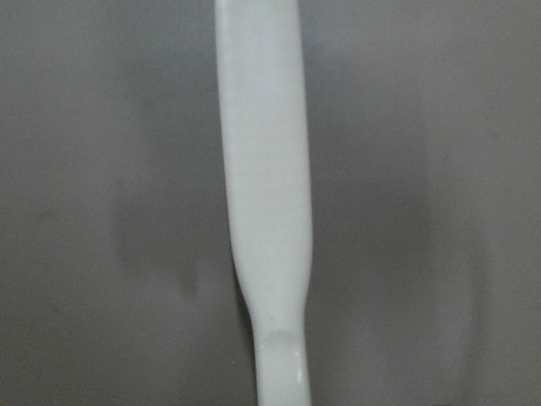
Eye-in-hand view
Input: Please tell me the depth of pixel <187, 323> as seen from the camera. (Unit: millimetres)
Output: 231 millimetres
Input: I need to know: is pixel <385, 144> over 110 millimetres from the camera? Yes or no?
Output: Yes
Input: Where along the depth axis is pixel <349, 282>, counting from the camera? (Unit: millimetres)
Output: 233 millimetres
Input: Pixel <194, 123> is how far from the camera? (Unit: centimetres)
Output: 22.6 centimetres
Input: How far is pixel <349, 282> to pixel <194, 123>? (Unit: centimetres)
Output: 13.1 centimetres
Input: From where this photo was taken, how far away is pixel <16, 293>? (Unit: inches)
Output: 9.0 inches
